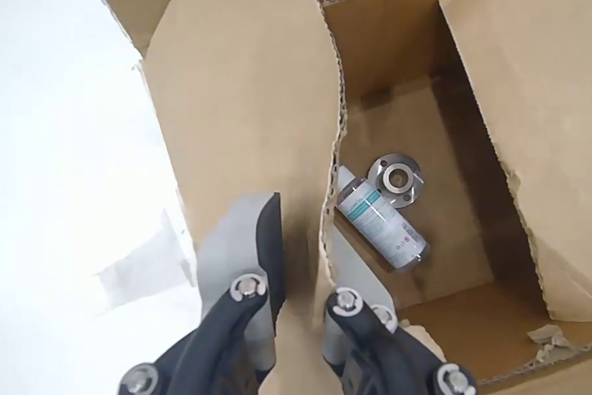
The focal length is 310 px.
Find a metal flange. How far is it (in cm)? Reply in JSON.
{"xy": [393, 180], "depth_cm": 29.8}
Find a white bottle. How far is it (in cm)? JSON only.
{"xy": [380, 220], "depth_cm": 28.4}
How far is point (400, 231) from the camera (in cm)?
28.1
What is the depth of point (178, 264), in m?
0.34
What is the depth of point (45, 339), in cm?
35.4
